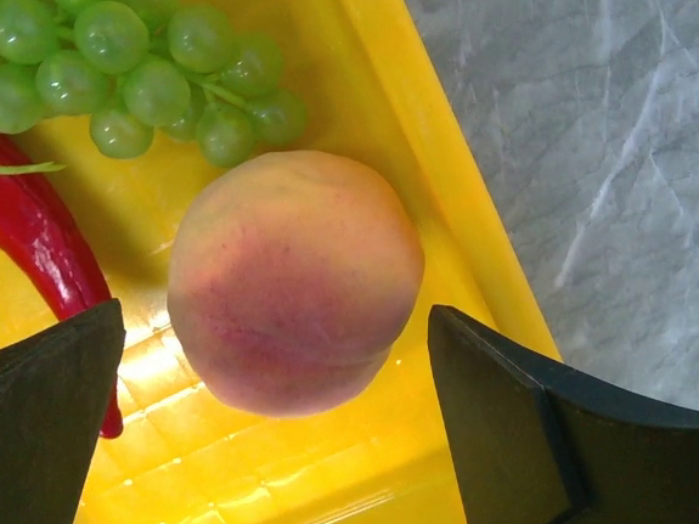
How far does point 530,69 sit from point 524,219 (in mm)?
52

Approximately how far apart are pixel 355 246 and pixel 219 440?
13.7 centimetres

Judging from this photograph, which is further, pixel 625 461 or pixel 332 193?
pixel 332 193

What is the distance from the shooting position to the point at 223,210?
5.22 inches

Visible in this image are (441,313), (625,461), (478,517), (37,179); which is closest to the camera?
(625,461)

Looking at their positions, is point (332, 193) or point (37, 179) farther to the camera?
point (37, 179)

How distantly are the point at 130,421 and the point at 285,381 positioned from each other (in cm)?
11.9

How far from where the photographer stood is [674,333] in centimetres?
22.1

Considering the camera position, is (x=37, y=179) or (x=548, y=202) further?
(x=548, y=202)

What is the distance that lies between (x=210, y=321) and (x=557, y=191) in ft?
0.439

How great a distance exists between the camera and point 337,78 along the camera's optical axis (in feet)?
0.570

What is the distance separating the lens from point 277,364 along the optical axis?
130 mm

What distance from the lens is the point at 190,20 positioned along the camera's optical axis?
0.136 metres

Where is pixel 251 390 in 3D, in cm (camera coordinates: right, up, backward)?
(-2.6, -3.3, -13.5)

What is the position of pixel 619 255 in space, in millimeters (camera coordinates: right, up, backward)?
(100, 2, -208)

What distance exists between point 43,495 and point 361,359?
0.076 meters

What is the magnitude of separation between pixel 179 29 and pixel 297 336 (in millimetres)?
87

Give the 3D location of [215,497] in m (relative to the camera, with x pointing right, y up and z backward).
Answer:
(-0.060, -0.106, -0.234)

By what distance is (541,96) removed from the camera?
184 millimetres

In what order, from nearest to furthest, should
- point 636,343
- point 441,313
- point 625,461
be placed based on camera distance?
point 625,461 < point 441,313 < point 636,343

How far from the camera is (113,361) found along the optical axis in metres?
0.136

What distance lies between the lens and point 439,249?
198 mm

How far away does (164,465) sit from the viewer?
226 millimetres
